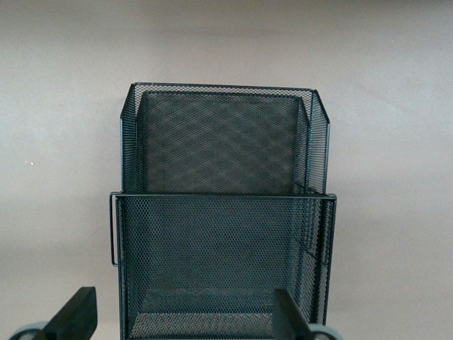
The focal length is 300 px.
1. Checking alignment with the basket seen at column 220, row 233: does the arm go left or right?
right
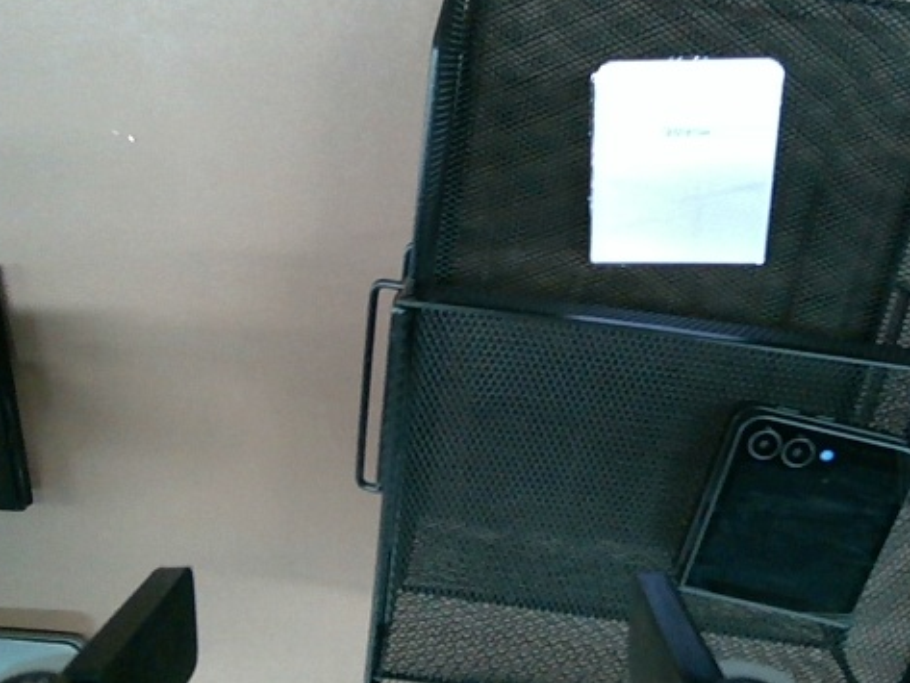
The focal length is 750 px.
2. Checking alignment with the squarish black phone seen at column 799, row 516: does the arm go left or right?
right
